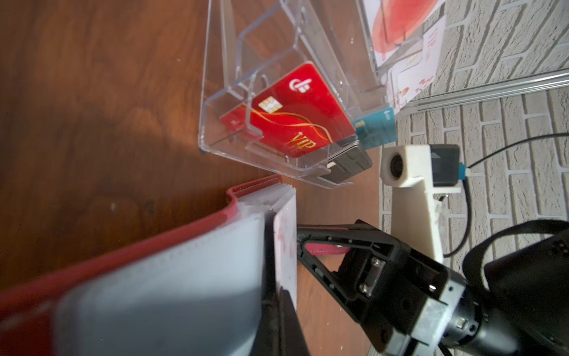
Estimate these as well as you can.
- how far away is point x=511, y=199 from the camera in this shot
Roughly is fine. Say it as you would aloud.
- twenty-two inches
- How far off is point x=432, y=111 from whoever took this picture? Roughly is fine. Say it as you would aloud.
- twenty-eight inches
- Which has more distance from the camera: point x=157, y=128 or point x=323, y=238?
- point x=323, y=238
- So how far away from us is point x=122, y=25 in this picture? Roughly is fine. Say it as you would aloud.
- three inches
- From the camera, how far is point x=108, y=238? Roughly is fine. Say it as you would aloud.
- three inches
